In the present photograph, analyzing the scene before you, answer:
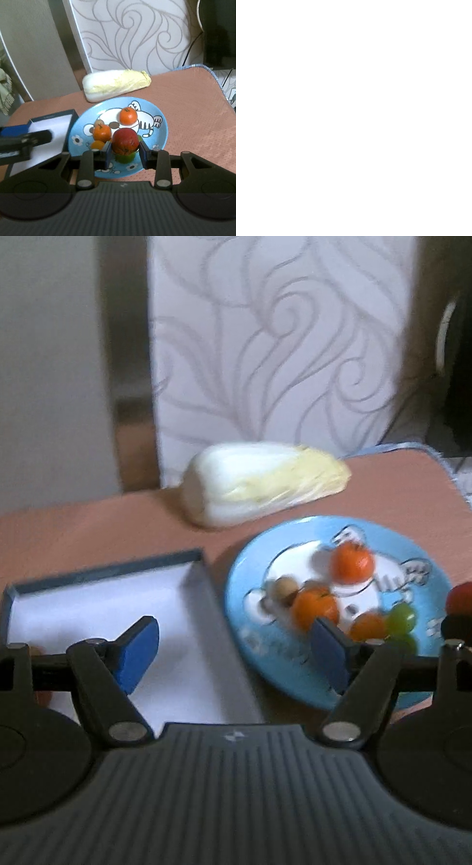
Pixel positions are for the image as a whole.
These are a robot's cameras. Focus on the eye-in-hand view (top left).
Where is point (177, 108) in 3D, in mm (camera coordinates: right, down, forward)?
(148, -23, 311)

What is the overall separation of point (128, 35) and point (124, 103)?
0.951 ft

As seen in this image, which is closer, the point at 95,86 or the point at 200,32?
the point at 95,86

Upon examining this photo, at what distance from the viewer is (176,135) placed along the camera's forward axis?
0.26 metres

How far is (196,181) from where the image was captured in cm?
5.3

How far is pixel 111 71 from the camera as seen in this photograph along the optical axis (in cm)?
36.3

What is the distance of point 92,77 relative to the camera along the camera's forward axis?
14.02 inches

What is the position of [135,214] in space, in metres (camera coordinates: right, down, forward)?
(0.006, 0.035, 0.040)

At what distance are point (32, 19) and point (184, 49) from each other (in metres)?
0.62

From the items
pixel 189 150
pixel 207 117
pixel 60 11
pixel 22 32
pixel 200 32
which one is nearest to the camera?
pixel 189 150

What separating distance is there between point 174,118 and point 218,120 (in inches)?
4.36

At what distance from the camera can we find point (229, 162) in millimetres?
178

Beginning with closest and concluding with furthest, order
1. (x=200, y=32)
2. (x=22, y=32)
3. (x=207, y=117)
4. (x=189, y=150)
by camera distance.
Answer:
(x=189, y=150) < (x=207, y=117) < (x=22, y=32) < (x=200, y=32)

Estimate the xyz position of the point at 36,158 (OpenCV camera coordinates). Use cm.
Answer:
(-21.1, 10.6, 29.2)

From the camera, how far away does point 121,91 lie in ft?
1.23

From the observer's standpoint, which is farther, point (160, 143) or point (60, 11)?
point (60, 11)

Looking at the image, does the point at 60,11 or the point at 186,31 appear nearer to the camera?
the point at 60,11

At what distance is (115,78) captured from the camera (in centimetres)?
35.6

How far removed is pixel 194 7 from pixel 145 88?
398 millimetres

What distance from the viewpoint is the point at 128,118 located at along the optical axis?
286mm

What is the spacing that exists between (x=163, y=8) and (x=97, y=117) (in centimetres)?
44.9

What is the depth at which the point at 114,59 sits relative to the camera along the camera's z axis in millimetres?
509

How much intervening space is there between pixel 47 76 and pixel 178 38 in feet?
1.83
